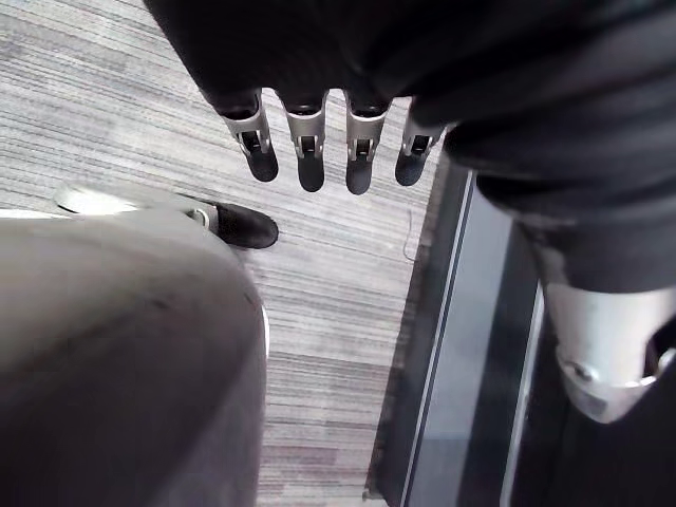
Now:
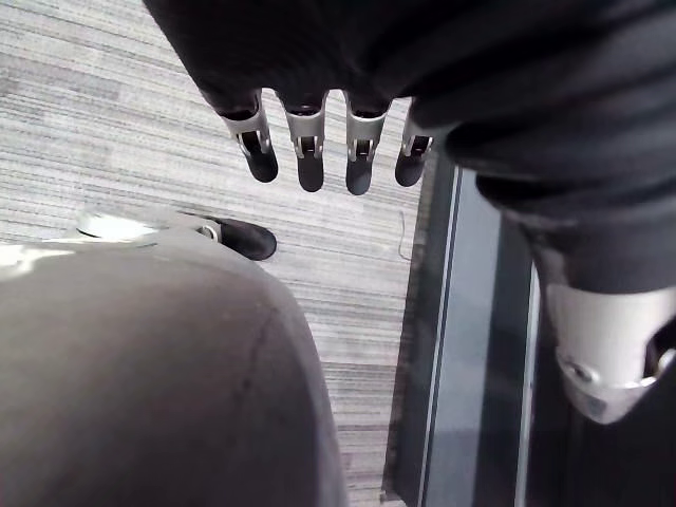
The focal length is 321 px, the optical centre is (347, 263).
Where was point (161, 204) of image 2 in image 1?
[162, 183]
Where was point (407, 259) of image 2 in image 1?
[411, 259]
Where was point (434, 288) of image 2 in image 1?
[436, 292]
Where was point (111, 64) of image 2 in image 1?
[119, 35]
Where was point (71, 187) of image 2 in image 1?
[71, 159]
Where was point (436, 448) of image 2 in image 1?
[424, 453]
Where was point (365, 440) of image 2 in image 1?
[353, 438]
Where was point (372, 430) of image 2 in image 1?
[360, 428]
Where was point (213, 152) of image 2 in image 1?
[220, 134]
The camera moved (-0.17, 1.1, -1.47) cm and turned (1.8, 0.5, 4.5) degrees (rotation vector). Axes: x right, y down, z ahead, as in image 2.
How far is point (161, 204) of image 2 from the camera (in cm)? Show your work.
Match in image 1: (162, 183)
Lens distortion: small
Corrected for the turn = (162, 183) rotated by (-1.8, -0.5, -4.5) degrees = (154, 208)
Shift in x = 154 − 161 = -7 px, too small to triangulate
Depth ≈ 53.3 cm
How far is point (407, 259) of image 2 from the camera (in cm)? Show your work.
Match in image 1: (411, 259)
Lens distortion: small
Corrected for the turn = (411, 259) rotated by (-1.8, -0.5, -4.5) degrees = (408, 264)
Shift in y = 264 − 259 = 5 px, too small to triangulate
Depth ≈ 67.3 cm
